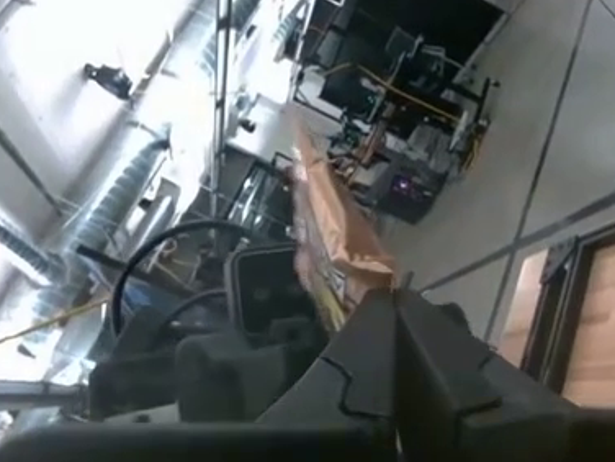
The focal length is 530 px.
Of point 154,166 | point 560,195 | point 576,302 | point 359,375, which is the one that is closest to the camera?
point 359,375

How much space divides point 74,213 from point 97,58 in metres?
1.243

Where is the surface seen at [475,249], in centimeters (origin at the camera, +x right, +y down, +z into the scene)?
(115.6, 12.9, 357.3)

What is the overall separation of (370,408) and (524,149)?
385.0 cm

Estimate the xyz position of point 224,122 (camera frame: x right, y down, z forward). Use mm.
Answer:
(-777, -1040, 5108)

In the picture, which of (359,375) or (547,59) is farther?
(547,59)

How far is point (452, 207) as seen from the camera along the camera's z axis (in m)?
4.566

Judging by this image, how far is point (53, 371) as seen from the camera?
4293mm

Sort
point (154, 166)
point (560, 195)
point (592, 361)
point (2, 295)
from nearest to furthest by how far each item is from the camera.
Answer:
1. point (592, 361)
2. point (560, 195)
3. point (2, 295)
4. point (154, 166)

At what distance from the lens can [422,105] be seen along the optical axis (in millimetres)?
5134

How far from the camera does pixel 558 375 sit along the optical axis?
2.028 feet

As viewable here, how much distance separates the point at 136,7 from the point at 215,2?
837mm

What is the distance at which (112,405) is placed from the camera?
23.2 cm

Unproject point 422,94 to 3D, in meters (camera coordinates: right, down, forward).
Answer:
(1.151, -1.354, 5.170)

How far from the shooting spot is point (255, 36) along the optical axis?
514.8 centimetres

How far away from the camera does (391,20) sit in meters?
5.165

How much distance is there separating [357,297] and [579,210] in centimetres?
272.5

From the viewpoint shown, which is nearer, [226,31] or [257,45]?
[226,31]

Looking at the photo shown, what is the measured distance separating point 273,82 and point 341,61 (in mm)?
684

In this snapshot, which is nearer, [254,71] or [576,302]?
[576,302]

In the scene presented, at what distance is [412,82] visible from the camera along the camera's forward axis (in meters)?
5.205

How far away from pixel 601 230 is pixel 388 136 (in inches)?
185.97

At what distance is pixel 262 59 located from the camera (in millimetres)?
5165
